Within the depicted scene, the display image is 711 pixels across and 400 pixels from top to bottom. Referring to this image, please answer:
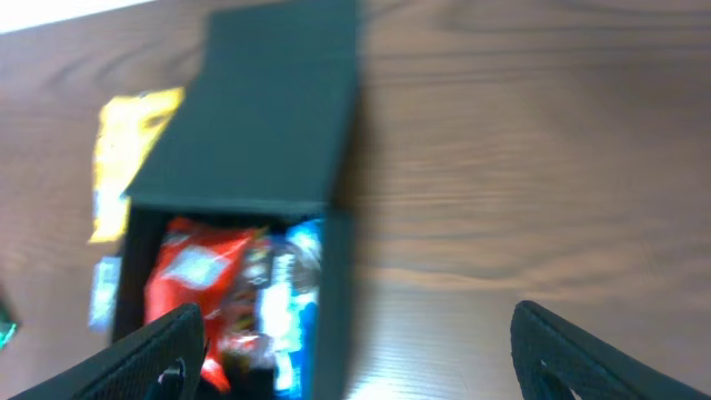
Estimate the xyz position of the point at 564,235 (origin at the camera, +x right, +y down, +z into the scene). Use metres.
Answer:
(0.175, 0.030, 0.294)

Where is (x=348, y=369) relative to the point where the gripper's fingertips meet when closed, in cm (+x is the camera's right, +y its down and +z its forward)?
(-0.3, 12.3, 23.6)

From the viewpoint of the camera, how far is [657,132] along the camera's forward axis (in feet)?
0.935

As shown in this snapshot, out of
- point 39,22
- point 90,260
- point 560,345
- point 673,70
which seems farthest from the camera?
point 39,22

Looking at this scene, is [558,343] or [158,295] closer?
[558,343]

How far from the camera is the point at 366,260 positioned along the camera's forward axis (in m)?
0.339

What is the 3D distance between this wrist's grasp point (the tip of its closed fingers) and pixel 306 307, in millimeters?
221

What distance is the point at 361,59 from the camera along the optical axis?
368 mm

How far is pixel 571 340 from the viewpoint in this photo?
0.068 meters

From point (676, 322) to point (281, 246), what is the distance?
31.6cm

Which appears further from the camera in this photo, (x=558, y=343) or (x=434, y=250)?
(x=434, y=250)

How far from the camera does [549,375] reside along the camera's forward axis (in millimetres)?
73

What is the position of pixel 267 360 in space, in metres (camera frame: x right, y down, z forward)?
(-0.078, 0.148, 0.328)

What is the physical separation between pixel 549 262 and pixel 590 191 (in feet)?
0.220

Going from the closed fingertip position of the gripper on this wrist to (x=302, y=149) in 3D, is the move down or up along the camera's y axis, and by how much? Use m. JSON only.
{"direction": "up", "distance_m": 0.076}

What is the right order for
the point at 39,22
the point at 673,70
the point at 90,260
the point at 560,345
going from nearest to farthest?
the point at 560,345, the point at 673,70, the point at 90,260, the point at 39,22

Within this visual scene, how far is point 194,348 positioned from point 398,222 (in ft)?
0.845

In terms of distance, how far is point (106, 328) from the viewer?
0.387m

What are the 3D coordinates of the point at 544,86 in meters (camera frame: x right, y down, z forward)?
(0.169, -0.098, 0.314)

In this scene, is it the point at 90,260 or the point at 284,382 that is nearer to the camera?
the point at 284,382

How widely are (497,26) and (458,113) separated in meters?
0.090

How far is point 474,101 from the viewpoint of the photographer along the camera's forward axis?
0.329 meters

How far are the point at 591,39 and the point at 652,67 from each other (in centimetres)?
5.2

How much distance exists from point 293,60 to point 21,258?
0.445m

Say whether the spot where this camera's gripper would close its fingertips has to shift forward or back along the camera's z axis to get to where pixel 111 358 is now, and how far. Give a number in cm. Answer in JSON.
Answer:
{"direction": "back", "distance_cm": 2.8}

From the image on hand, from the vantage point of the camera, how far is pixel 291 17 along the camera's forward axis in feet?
1.307

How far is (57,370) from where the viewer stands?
0.429 metres
